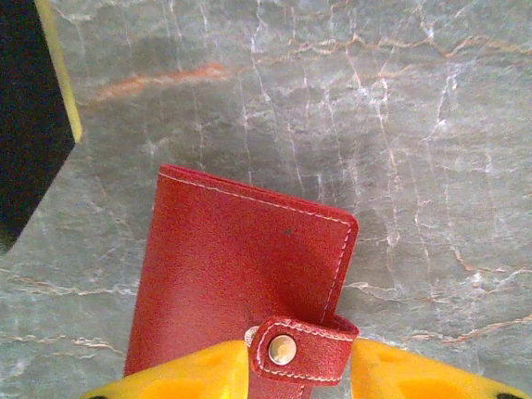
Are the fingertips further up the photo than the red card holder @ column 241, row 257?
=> no
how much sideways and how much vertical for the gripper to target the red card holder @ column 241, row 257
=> left 20mm, up 5mm
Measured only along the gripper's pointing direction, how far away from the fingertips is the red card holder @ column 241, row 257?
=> 40mm
